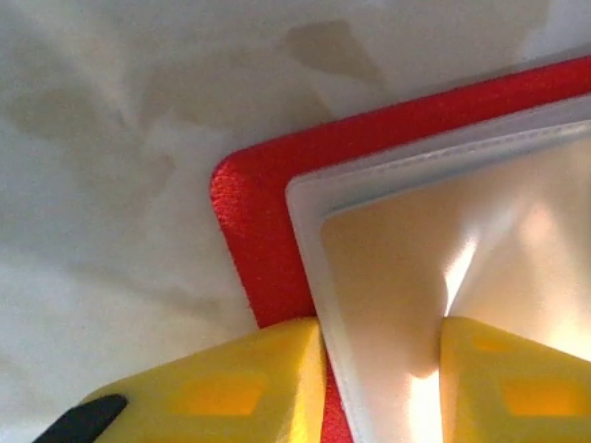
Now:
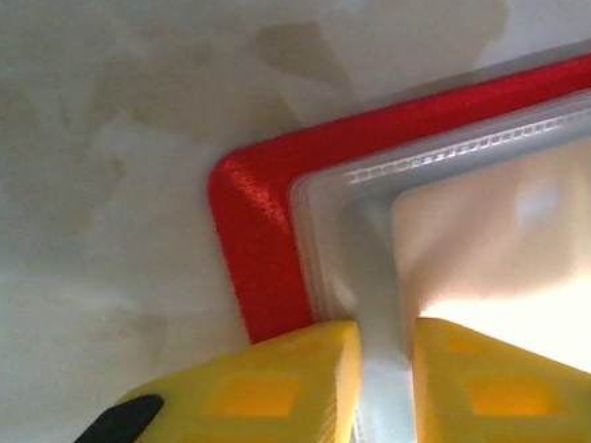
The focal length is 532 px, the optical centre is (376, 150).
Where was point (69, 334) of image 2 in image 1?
[134, 313]
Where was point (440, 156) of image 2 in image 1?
[480, 149]
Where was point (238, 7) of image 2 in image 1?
[268, 9]
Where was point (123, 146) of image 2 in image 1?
[171, 142]
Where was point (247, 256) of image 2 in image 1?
moved
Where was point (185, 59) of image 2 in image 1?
[221, 61]
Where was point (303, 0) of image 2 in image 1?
out of view
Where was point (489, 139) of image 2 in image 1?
[532, 131]
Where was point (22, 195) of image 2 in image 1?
[87, 187]
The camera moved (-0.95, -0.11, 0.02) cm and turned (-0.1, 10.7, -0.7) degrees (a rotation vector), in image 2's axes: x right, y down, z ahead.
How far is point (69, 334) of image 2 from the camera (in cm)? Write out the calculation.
Match in image 1: (134, 313)
Lens distortion: small
Corrected for the turn = (134, 313) rotated by (0.1, -10.7, 0.7) degrees = (-1, 327)
Parallax in x = -1 - 69 = -70 px
Pixels from centre = -1 - 376 = -377 px
Depth = (focal length * move right - pixels from centre * move ahead) / parallax = (532 * (-0.95) - (-377) * 0.02) / (-70) = (-505.4 - (-7.54)) / (-70) = -497.86 / (-70) = 7.1 cm
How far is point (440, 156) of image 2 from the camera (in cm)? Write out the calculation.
Match in image 1: (480, 149)
Lens distortion: small
Corrected for the turn = (480, 149) rotated by (0.1, -10.7, 0.7) degrees = (379, 149)
Parallax in x = 379 - 440 = -61 px
Pixels from centre = 379 - 376 = 3 px
Depth = (focal length * move right - pixels from centre * move ahead) / parallax = (532 * (-0.95) - 3 * 0.02) / (-61) = (-505.4 - 0.06) / (-61) = -505.46 / (-61) = 8.3 cm
